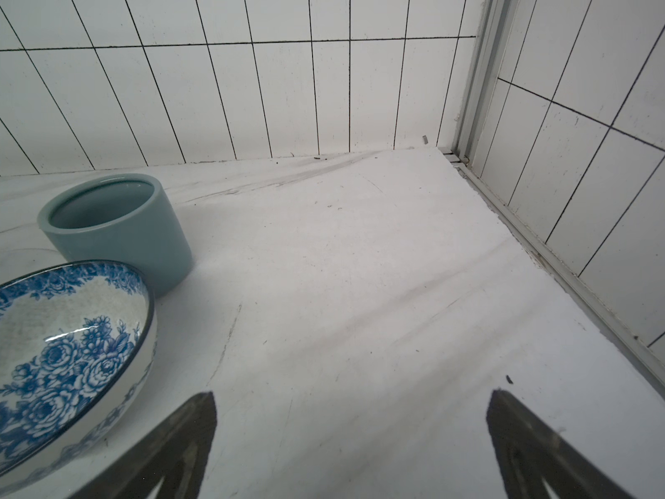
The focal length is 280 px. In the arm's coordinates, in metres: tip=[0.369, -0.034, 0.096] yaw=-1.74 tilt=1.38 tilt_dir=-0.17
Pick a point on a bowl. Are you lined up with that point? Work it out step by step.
Bowl: at (59, 331)
Going straight down, the gripper lands at: (352, 484)
Gap right in the picture ≈ -0.202 m
Gap up in the picture ≈ 0.074 m
Picture right, in the arm's axes = (cos(yaw), sin(yaw)) = (cos(-1.74), sin(-1.74)) = (-0.168, -0.986)
Picture up, in the arm's axes = (-sin(yaw), cos(yaw)) = (0.986, -0.168)
Move = gap right × picture right + gap up × picture up = -0.202 × (-0.168, -0.986) + 0.074 × (0.986, -0.168) = (0.107, 0.187) m
Target = tip + move = (0.369, -0.034) + (0.107, 0.187) = (0.476, 0.153) m
Distance to move = √(0.107² + 0.187²) = 0.215 m
Lined up (within 0.02 m)? 0.215 ≥ 0.02, so no
